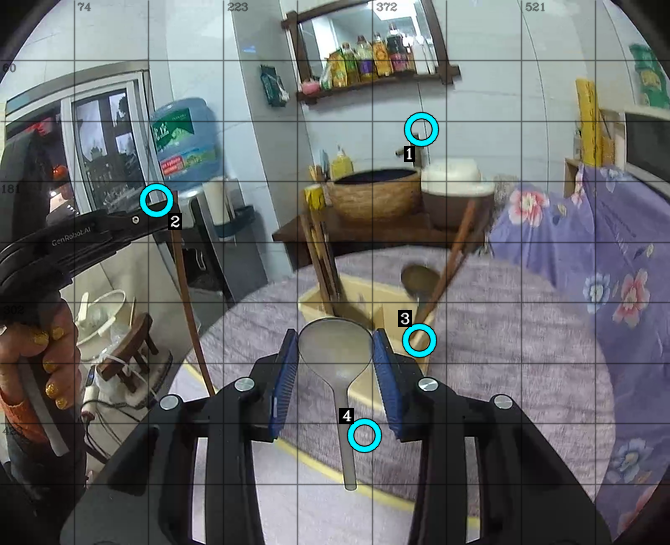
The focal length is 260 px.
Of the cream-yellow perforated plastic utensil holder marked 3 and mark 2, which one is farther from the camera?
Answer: mark 2
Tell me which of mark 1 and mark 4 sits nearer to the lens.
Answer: mark 4
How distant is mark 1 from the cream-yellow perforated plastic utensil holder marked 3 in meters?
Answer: about 1.089 metres
